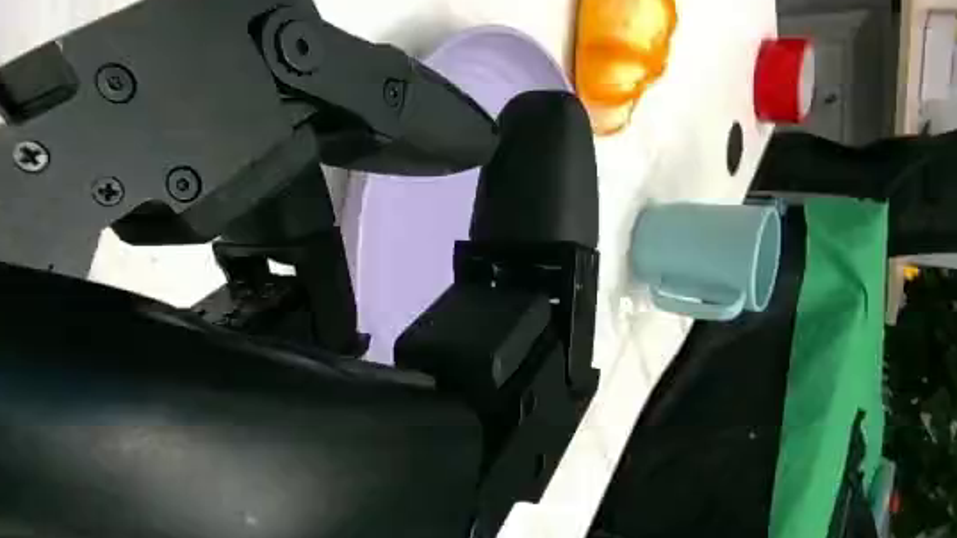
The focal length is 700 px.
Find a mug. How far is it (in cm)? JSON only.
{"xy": [708, 257], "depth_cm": 49.8}
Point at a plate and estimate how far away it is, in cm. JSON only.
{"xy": [457, 193], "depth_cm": 33.5}
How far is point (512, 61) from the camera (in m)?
0.341
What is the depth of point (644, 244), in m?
0.532
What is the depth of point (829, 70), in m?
2.089
